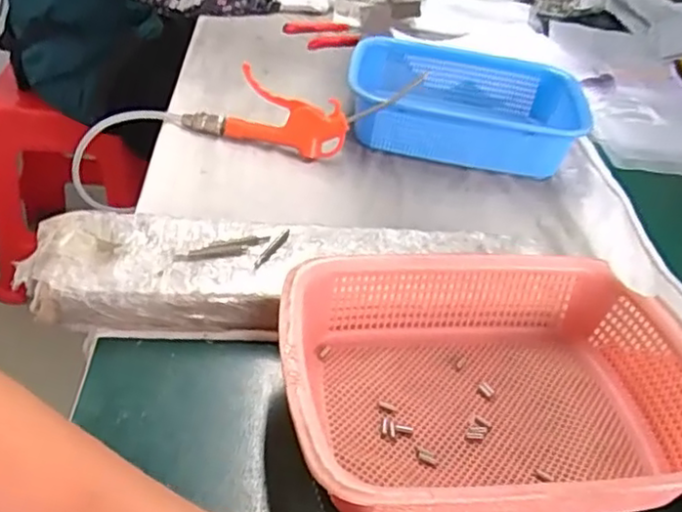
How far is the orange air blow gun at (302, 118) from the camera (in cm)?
74.8
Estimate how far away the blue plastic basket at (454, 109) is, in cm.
82.6
